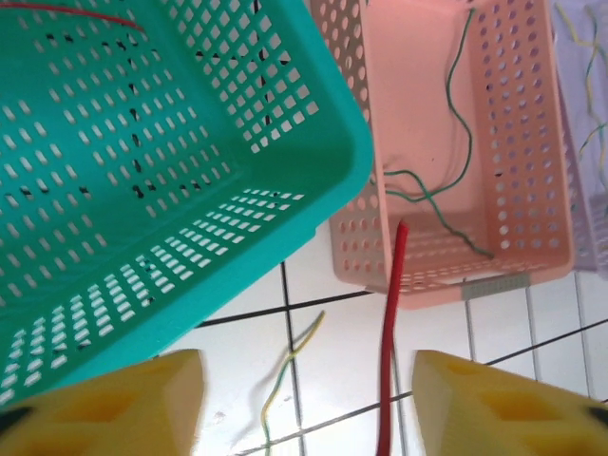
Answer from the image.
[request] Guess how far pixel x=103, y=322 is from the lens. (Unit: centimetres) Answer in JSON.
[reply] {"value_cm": 17.2}
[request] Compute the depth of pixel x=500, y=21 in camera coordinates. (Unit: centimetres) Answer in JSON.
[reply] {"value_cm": 37.4}
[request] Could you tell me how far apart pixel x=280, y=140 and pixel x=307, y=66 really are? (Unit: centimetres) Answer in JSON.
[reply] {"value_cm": 5.6}
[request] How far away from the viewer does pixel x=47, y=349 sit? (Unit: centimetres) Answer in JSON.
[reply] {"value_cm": 17.0}
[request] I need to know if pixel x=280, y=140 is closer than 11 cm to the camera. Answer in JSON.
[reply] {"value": false}
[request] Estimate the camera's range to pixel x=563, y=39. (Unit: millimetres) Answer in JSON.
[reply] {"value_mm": 485}
